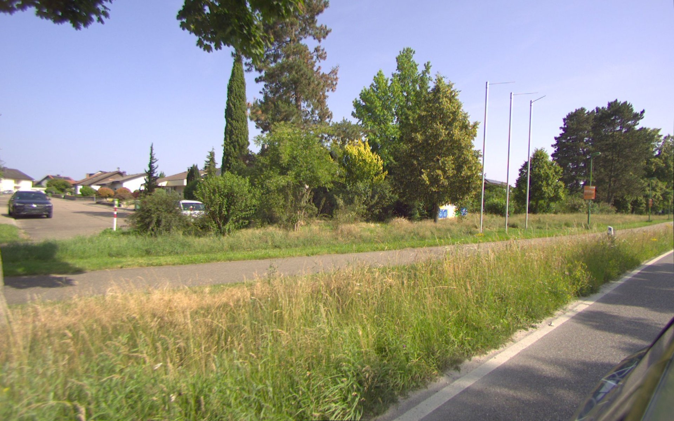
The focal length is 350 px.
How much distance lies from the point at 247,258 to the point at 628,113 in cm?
7323

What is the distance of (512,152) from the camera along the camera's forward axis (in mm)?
20200

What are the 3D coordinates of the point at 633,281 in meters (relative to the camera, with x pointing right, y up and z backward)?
(6.35, -1.53, -7.36)

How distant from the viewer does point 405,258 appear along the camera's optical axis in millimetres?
8901

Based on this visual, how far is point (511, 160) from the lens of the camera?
20.3m

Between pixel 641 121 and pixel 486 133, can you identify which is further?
pixel 641 121

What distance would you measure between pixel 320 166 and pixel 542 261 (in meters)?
9.69

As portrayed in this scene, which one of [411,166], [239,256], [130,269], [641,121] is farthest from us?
[641,121]

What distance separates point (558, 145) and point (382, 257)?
70084 millimetres

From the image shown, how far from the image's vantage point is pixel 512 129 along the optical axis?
20.2m

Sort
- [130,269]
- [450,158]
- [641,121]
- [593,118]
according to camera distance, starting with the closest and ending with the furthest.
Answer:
1. [130,269]
2. [450,158]
3. [641,121]
4. [593,118]

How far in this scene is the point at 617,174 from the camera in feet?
193

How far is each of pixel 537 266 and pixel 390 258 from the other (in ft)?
11.1

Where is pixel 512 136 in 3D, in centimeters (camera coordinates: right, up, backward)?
(1043, 390, -2022)

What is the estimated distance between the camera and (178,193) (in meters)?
11.8

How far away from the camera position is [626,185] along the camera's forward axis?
58.5 m

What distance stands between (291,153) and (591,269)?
10960 millimetres

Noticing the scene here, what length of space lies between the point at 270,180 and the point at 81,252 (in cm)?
710

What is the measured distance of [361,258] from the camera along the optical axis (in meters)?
8.67

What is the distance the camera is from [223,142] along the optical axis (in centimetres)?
2979

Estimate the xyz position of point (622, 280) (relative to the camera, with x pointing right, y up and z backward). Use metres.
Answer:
(6.24, -1.54, -7.48)

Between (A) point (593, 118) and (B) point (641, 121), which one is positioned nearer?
(B) point (641, 121)

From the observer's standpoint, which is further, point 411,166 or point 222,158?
point 222,158
